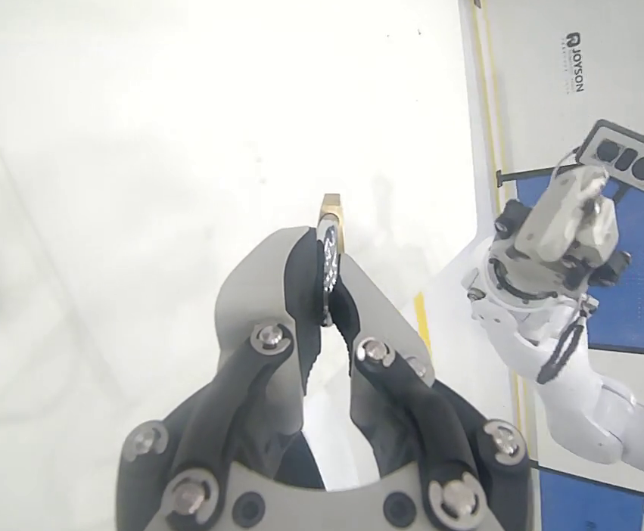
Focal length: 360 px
Input: depth from camera for the spot at pixel (10, 390)
Answer in a sentence.
Output: Along the camera's viewing axis, the spot at pixel (10, 390) is 7 in out.
Input: Give the depth of the spot at pixel (84, 173) relative to the camera. Answer in a sentence.
Output: From the viewpoint of this photo, the spot at pixel (84, 173) is 8 in away.
Input: Estimate the camera's range to the spot at pixel (583, 508). Answer in a sentence.
Output: The z-distance from the camera to the spot at pixel (583, 508) is 138 in.
Input: Figure out whether the spot at pixel (642, 372) or the spot at pixel (456, 153) is nearer the camera. Answer in a sentence.
Output: Between the spot at pixel (456, 153) and the spot at pixel (642, 372), the one more in the foreground is the spot at pixel (456, 153).
